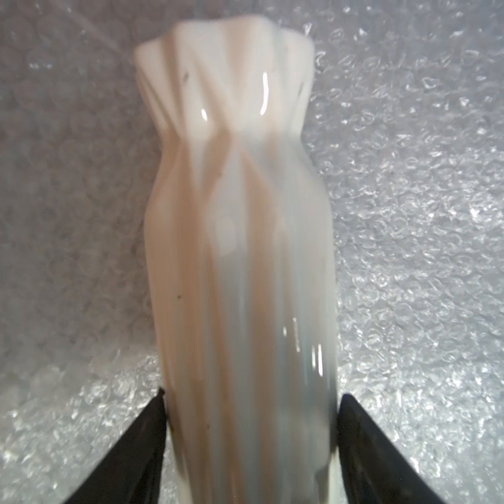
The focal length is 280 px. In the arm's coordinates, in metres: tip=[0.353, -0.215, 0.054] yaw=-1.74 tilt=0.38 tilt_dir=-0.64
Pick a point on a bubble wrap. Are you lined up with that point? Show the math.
Bubble wrap: pixel (473, 264)
Going straight down, the gripper lands at: (257, 410)
Error right in the image ≈ 0.114 m
Error up in the image ≈ 0.037 m
Image right, in the arm's axes = (cos(yaw), sin(yaw)) = (cos(-1.74), sin(-1.74)) = (-0.168, -0.986)
Image up, in the arm's axes = (-sin(yaw), cos(yaw)) = (0.986, -0.168)
Move = error right * image right + error up * image up = 0.114 * (-0.168, -0.986) + 0.037 * (0.986, -0.168) = (0.017, -0.119) m
Target = tip + move = (0.353, -0.215) + (0.017, -0.119) = (0.370, -0.334) m
Distance to move = sqrt(0.017^2 + (-0.119)^2) = 0.120 m
Lined up (within 0.02 m)? 0.120 >= 0.02, so no
